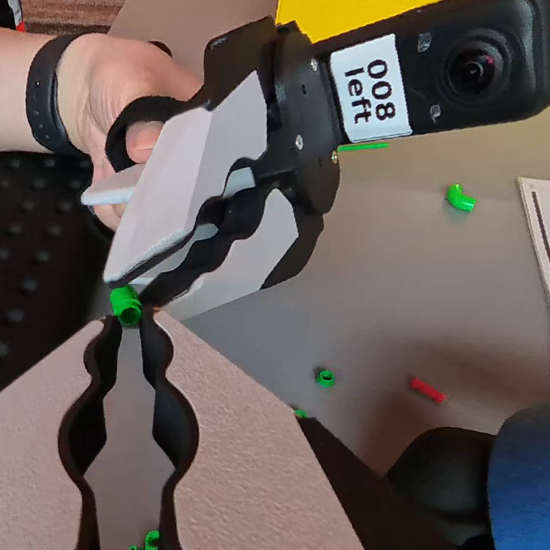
The real-world distance between the worktop at pixel <401, 280> and the spot at <173, 143> is approximately 8 in.
The distance from the camera to the spot at <504, 328> exceeds that to the spot at <173, 143> by 6 in.
Of the spot at <337, 122> and the worktop at pixel <401, 280>, the one farther from the camera is the worktop at pixel <401, 280>.
